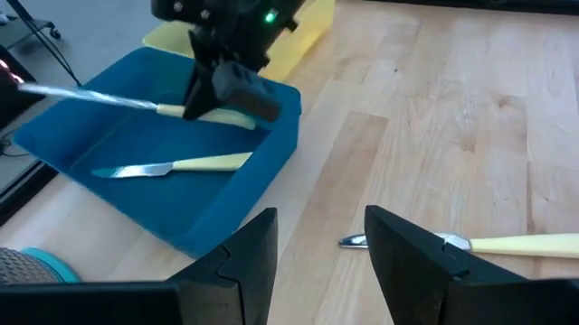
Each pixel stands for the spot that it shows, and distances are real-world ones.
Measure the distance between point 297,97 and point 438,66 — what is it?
22.7cm

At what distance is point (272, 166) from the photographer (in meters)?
0.289

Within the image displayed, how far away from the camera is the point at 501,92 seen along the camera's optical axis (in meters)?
0.345

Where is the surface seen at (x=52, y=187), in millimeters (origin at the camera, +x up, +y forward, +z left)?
(-26, 345, 286)

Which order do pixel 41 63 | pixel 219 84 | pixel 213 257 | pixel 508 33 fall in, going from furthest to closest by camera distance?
pixel 41 63 > pixel 508 33 > pixel 219 84 > pixel 213 257

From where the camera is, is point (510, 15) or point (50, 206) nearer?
point (50, 206)

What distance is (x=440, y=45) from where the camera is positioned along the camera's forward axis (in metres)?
0.414

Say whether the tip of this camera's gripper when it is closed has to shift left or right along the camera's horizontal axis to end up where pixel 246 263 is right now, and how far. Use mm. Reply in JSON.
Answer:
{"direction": "left", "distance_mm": 20}

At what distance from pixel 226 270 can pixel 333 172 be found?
0.817 feet

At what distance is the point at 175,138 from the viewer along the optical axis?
1.195ft

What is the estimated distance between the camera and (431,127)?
12.81 inches

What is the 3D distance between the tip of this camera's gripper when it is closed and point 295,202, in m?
0.180

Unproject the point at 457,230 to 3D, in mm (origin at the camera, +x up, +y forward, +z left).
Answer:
(-56, 252, -143)

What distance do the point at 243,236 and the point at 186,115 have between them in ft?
0.858

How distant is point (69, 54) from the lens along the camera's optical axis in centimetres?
232.7

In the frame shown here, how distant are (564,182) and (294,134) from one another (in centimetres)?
25.5

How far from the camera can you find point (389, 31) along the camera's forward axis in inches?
17.78

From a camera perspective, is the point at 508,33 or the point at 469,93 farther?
the point at 508,33

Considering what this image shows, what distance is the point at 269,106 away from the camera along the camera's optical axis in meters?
0.235

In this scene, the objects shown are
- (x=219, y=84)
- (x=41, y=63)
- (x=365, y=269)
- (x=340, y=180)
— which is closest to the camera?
(x=219, y=84)

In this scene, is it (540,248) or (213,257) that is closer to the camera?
(213,257)

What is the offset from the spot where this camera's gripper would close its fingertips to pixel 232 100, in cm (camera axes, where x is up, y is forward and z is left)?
(6.8, 10.9, 5.5)

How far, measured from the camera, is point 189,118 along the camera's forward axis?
0.316 m

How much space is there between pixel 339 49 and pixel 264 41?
0.213 meters

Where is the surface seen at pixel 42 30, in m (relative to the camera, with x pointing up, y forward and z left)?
(1.207, 2.578, 2.219)

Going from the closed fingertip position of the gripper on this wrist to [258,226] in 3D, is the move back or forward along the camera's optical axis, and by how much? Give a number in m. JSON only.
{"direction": "back", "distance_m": 0.022}

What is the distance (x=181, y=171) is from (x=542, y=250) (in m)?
0.343
